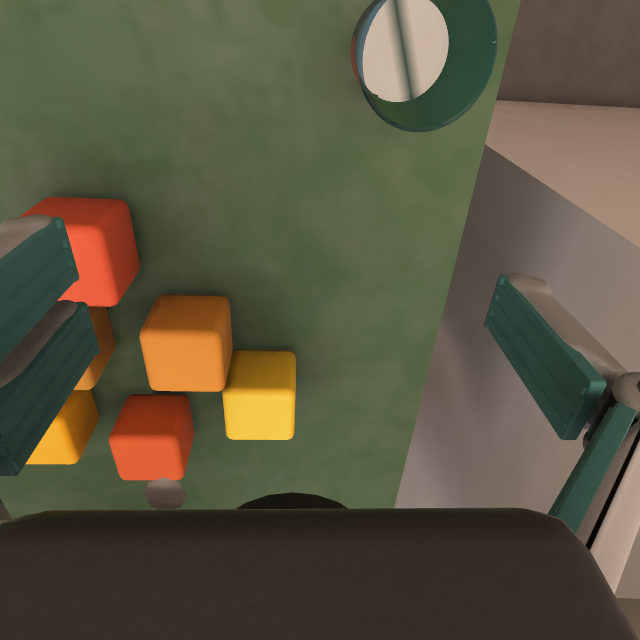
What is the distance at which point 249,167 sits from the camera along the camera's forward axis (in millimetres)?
279

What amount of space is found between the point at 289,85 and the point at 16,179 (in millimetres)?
180

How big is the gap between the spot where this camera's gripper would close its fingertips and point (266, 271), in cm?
19.2

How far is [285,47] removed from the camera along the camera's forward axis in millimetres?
243

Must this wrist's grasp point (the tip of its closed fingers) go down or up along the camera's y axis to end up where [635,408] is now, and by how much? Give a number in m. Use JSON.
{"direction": "down", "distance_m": 0.025}

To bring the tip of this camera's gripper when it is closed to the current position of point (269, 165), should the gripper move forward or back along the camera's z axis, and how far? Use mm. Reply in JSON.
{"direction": "forward", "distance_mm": 146}

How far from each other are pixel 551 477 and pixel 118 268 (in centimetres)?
42.9

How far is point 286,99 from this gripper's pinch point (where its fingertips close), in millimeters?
174

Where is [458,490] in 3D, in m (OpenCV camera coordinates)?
(0.210, 0.258, 0.672)

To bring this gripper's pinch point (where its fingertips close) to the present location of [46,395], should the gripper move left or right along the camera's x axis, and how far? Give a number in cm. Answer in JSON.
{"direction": "left", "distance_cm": 6.0}

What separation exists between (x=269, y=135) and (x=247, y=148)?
16 millimetres

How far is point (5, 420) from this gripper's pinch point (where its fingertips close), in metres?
0.076

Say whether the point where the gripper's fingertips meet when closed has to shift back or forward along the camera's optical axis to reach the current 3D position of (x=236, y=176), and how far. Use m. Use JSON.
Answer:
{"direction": "forward", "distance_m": 0.149}

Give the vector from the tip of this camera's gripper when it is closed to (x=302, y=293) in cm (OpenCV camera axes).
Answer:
(-0.5, -1.2, 19.9)

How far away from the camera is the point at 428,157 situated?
11.00 inches

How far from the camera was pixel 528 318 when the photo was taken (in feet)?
0.376

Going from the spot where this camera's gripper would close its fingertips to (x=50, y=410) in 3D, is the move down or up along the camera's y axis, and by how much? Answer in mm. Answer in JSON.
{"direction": "down", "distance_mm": 31}

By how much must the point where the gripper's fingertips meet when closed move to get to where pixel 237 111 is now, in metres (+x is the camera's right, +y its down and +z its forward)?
(-0.040, -0.115, 0.128)

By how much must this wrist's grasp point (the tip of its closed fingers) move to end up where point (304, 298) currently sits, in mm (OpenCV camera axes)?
(-4, -9, 202)

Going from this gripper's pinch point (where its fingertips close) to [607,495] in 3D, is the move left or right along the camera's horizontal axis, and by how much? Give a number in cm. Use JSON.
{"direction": "right", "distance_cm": 5.3}
